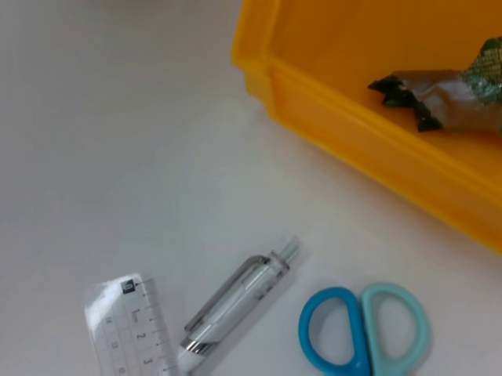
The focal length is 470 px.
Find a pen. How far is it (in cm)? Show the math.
Pixel: (236, 301)
Opposite edges: (177, 359), (294, 239)
Apparent span = √((294 - 177)² + (359 - 239)²) = 168 px
Real span ≈ 6.9 cm
Depth = focal length · real span / apparent span = 470 · 6.9 / 168 = 19.3 cm
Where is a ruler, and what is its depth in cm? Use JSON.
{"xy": [129, 330], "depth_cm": 19.6}
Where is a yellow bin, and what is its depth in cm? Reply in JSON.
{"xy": [376, 150], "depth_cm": 17.2}
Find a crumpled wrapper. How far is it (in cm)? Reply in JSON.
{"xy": [443, 94], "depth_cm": 20.6}
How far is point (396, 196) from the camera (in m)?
0.215
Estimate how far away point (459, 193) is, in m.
0.163
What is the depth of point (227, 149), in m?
0.223
